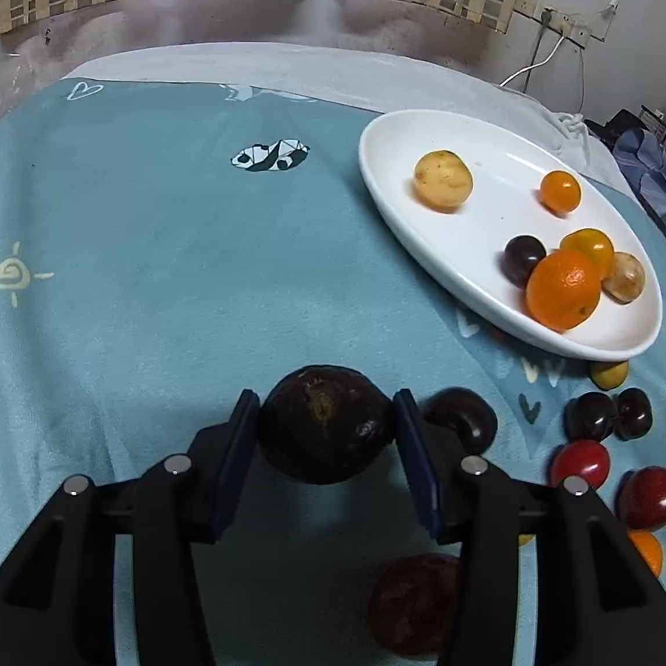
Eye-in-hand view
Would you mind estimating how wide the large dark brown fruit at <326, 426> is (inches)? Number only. 1.6
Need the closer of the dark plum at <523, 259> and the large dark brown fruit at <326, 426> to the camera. large dark brown fruit
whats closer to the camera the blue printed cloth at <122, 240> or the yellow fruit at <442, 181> blue printed cloth
